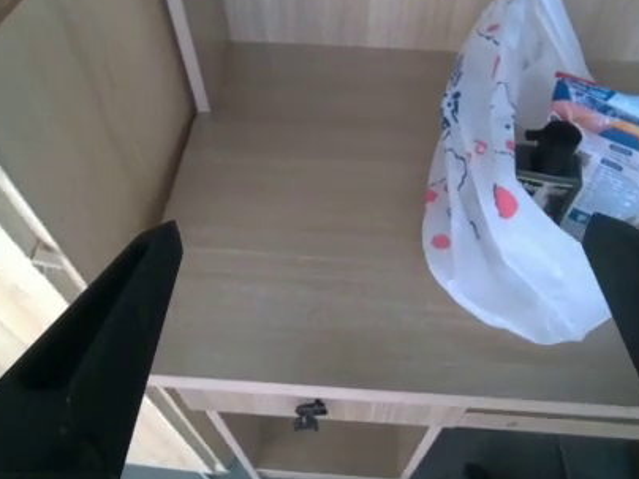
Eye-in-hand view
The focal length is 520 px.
- nearest to cam (the point at [619, 26]|the point at [372, 285]): the point at [372, 285]
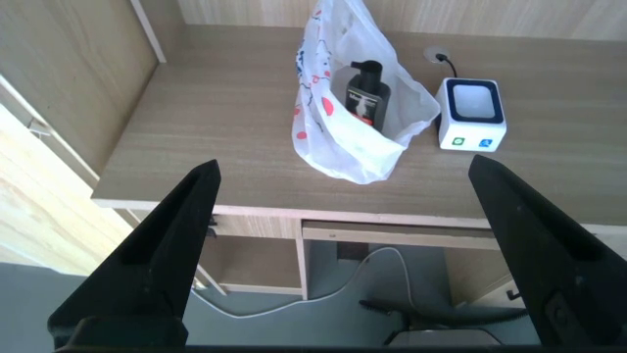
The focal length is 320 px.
- nearest to cam (the point at [375, 89]|the point at [275, 306]): the point at [375, 89]
